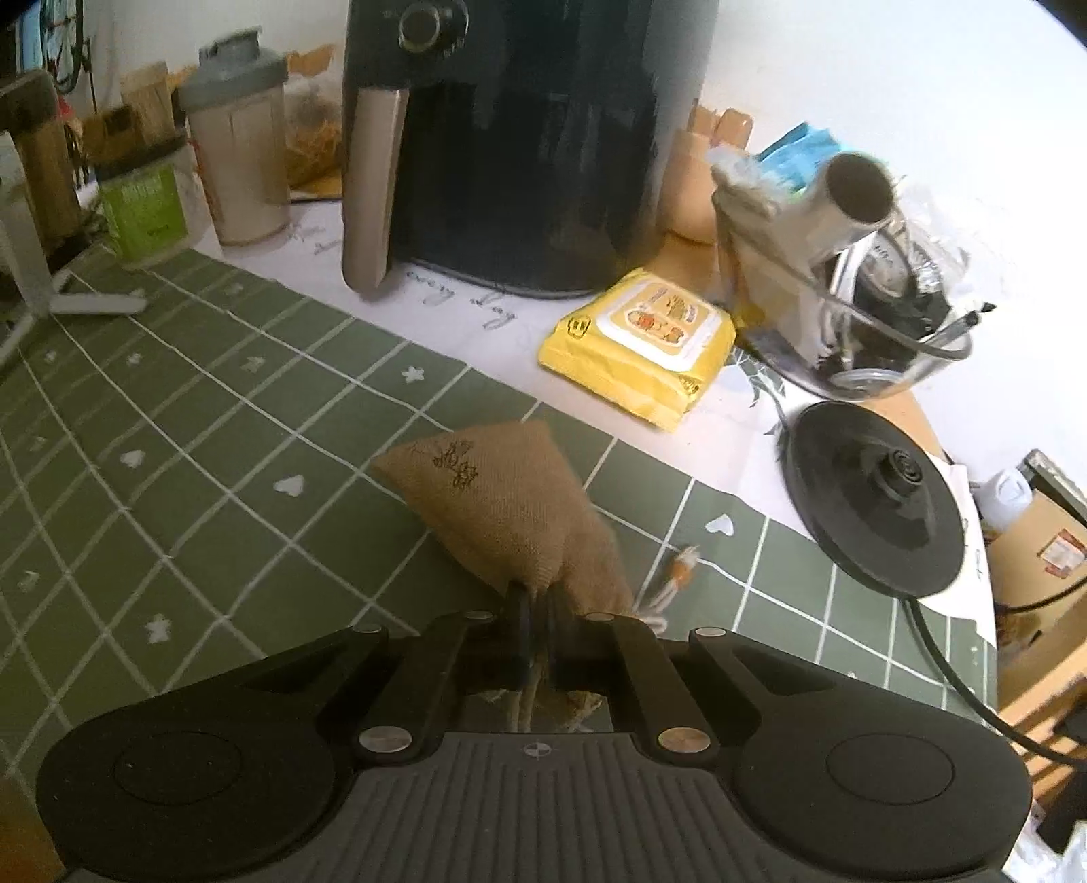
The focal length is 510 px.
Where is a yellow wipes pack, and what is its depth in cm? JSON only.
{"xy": [647, 344], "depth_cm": 27.7}
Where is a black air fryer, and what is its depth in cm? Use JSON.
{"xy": [507, 133], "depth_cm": 25.5}
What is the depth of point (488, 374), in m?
0.298
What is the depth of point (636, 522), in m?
0.244
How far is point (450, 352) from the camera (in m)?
0.306
